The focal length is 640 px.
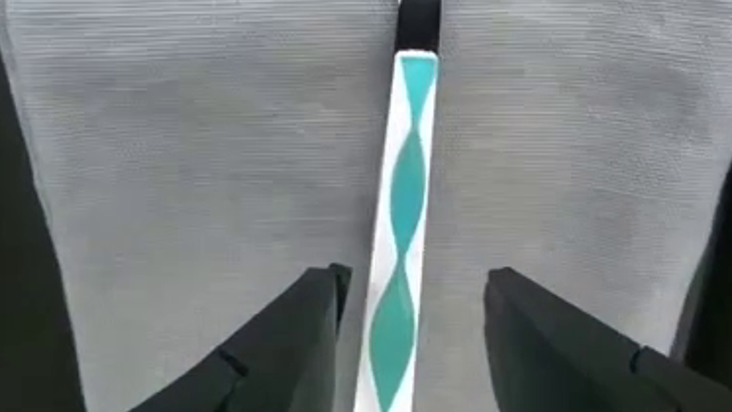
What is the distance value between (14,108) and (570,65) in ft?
0.313

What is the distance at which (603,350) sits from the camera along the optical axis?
7.5 centimetres

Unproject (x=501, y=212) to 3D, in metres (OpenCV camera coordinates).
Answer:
(0.024, 0.001, 0.116)

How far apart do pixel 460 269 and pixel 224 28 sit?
0.198 feet

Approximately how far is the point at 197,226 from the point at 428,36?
0.178 ft

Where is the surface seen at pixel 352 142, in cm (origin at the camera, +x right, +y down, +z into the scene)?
(-0.2, -1.1, 10.7)

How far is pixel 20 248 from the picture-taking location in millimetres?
124

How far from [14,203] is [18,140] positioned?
0.044 ft

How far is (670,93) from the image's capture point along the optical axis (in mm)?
108

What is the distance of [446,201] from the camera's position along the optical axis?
113 millimetres

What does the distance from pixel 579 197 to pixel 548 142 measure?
0.014 metres

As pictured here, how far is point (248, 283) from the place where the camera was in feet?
0.408

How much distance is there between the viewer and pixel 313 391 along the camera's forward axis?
79mm

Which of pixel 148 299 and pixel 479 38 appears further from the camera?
pixel 148 299

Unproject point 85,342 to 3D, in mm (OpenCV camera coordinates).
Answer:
(-57, 28, 130)

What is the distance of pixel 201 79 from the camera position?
4.09 inches

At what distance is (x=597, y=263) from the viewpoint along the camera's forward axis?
0.124 metres

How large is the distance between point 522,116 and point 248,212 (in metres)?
0.051

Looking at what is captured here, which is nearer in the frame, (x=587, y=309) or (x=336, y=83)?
(x=336, y=83)

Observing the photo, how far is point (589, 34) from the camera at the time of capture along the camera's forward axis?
0.102 meters
